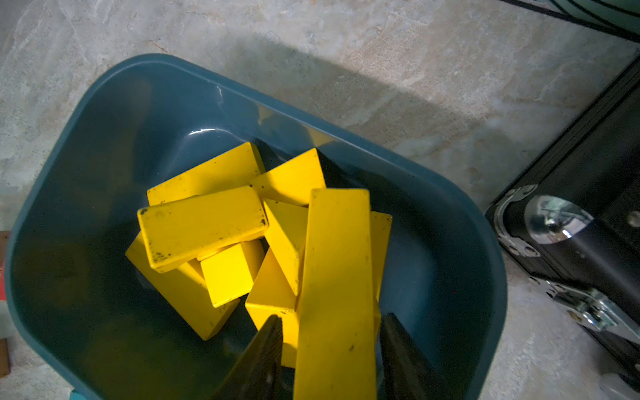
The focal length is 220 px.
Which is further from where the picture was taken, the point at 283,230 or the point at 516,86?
the point at 516,86

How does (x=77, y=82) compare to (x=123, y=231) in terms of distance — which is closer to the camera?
(x=123, y=231)

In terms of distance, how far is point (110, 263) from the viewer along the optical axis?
0.17 meters

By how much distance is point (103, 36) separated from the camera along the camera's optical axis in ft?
0.70

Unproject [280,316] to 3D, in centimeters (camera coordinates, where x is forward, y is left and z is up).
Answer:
(11.4, 2.2, -5.6)

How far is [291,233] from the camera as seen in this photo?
0.12 metres

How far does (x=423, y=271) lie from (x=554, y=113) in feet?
0.45

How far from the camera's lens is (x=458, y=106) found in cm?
16.5

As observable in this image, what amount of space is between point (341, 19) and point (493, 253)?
19.1cm

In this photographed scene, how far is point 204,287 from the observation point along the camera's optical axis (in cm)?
15.9

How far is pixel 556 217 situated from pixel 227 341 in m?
0.20

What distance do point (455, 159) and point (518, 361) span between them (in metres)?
0.13

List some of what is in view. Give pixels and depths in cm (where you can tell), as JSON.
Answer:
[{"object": "long bar", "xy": [335, 259]}, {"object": "blue bin", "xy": [104, 114], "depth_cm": 13.9}]

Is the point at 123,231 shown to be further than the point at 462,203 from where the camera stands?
Yes

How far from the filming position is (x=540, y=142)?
0.508ft

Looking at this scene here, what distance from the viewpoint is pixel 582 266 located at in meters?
0.10

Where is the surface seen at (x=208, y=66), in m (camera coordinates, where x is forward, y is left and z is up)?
(0.195, 0.100, 0.107)

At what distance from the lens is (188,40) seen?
0.20 m
